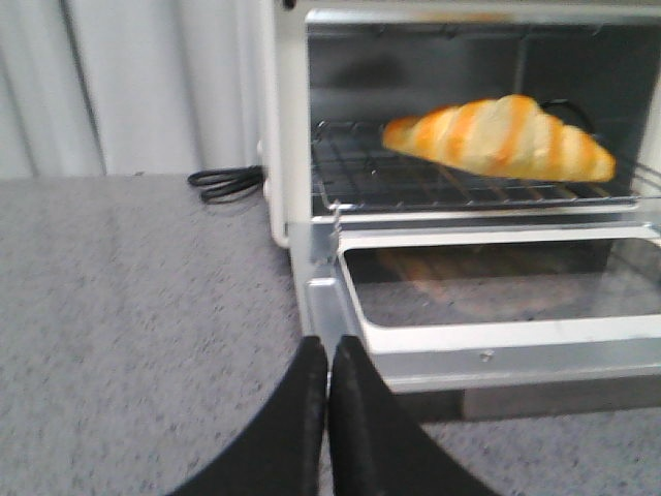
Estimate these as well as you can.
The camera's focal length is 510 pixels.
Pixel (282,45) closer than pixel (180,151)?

Yes.

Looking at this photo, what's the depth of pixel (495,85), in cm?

53.7

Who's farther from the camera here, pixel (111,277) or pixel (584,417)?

pixel (111,277)

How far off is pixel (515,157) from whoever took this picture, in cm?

33.4

